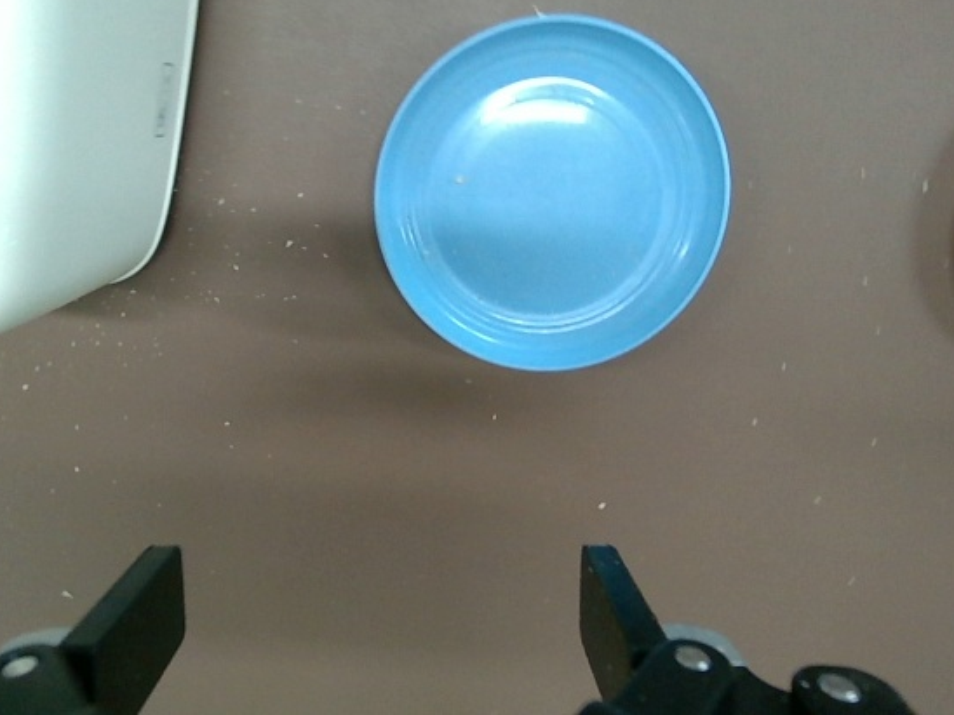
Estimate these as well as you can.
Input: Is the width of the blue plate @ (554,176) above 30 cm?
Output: No.
